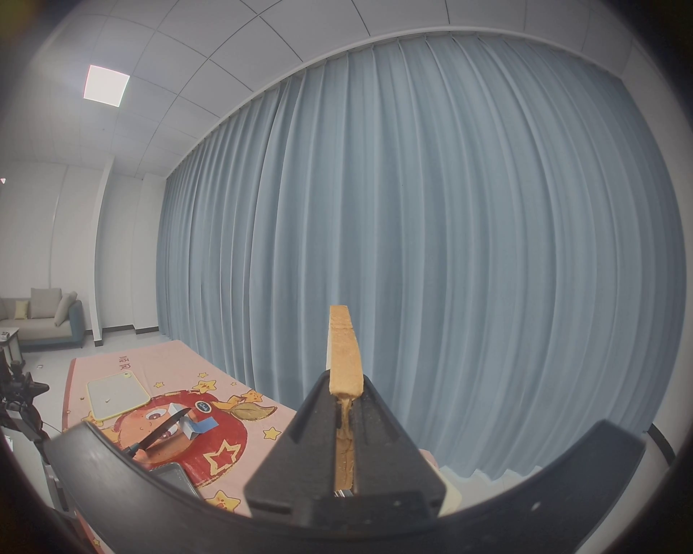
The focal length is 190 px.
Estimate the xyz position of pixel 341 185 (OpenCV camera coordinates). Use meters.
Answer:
(-0.021, -0.455, 0.884)

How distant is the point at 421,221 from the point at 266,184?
1.001 meters

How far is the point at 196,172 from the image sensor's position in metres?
1.746

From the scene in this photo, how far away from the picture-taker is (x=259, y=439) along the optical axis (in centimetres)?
30.7

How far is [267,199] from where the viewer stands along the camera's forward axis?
1.110m

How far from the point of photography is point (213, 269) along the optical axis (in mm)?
1412

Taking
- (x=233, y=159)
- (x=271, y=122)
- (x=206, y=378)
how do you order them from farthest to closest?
(x=233, y=159)
(x=271, y=122)
(x=206, y=378)

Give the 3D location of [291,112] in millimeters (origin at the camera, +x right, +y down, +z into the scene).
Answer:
(-421, -1262, 1122)

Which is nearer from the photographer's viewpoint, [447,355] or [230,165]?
[447,355]

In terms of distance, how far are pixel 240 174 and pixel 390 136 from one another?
1.157 metres

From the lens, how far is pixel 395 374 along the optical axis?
0.818m

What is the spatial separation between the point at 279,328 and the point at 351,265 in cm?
59.1

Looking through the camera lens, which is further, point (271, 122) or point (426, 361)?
point (271, 122)

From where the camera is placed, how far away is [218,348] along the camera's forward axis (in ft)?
4.610

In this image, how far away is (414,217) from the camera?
786mm

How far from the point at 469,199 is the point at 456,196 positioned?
5.9 cm

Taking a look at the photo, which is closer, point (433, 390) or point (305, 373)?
point (433, 390)

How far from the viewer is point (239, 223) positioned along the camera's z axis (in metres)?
1.232

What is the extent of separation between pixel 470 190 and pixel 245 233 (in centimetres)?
133.8

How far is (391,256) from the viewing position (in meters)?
0.828

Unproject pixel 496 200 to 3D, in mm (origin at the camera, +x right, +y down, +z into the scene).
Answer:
(625, -316, 619)

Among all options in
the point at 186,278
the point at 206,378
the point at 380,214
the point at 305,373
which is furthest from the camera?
the point at 186,278

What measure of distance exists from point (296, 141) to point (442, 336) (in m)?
1.410
